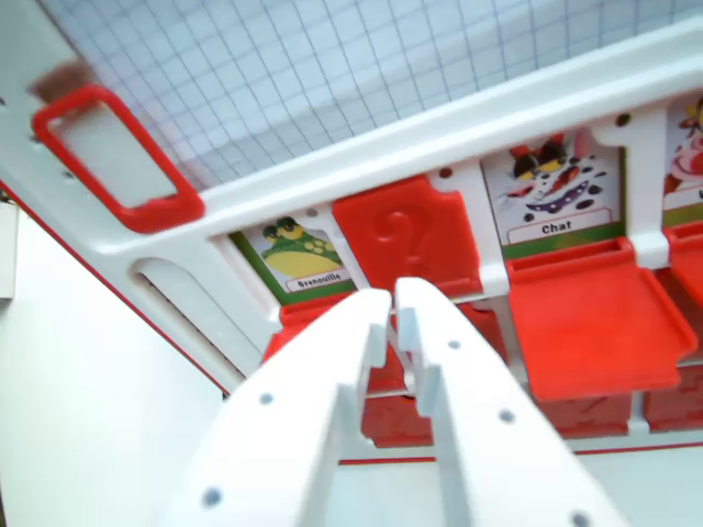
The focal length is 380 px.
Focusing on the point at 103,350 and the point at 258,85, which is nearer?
the point at 258,85

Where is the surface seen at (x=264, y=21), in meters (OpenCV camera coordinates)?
(-0.015, -0.038, 0.064)

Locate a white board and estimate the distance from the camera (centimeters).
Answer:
(461,121), 7.0 centimeters

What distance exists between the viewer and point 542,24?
60 millimetres

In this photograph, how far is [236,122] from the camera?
0.251 ft

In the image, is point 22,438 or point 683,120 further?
point 22,438

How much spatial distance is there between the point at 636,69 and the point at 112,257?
0.120 meters

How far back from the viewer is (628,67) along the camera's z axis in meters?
0.061

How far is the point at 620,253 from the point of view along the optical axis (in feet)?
0.264

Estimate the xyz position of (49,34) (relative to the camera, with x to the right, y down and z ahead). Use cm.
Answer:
(-5.5, -3.9, 6.9)

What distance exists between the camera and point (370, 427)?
14.3cm

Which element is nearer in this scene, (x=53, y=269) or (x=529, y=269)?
(x=529, y=269)

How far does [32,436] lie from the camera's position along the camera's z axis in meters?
0.253

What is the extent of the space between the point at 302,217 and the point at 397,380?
2.59 inches

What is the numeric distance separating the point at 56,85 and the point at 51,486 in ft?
0.912

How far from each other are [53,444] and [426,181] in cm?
30.0

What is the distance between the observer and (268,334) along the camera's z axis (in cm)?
11.3

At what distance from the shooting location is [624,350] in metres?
0.067
